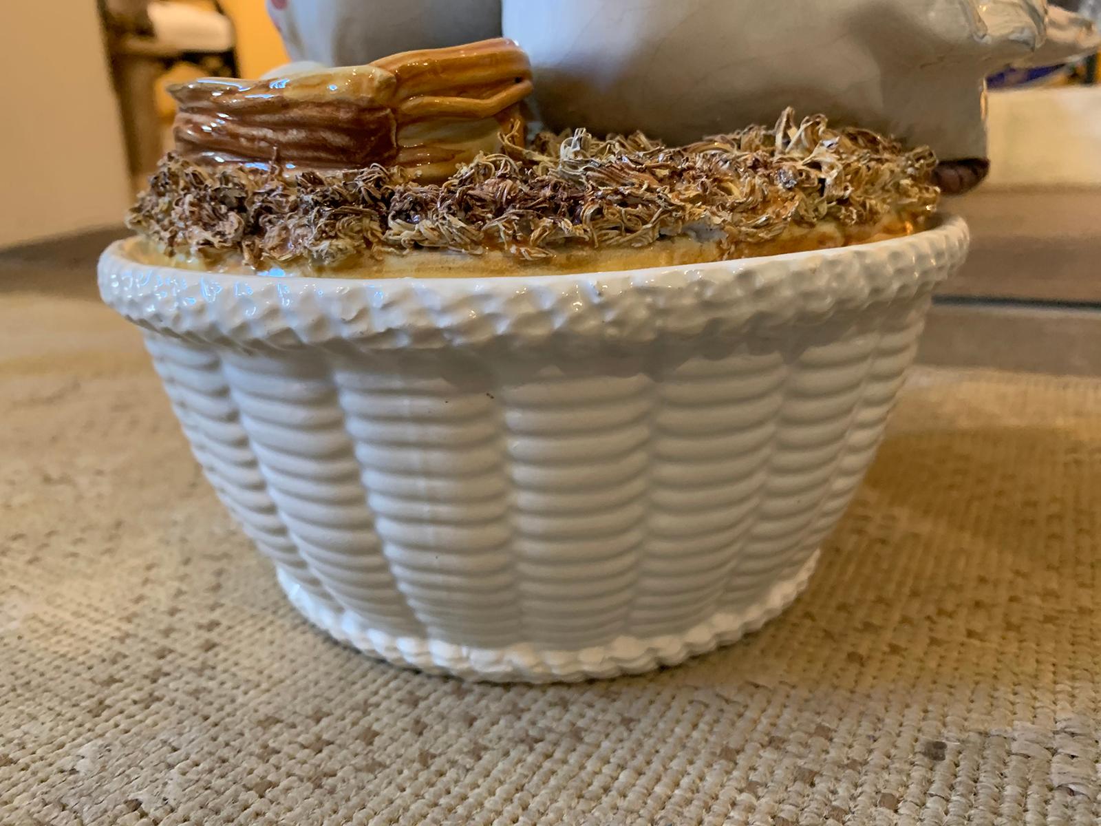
Range to the white ceramic basket?
=> 15.1 in
From the surface at x=741, y=175, how far is the white ceramic basket at x=542, y=443?
=> 4.3 in
What's the range from the camera to the surface at x=738, y=456?
=> 16.0 in
Who is nearer to the camera, the surface at x=741, y=175 or the surface at x=427, y=664?
=> the surface at x=741, y=175
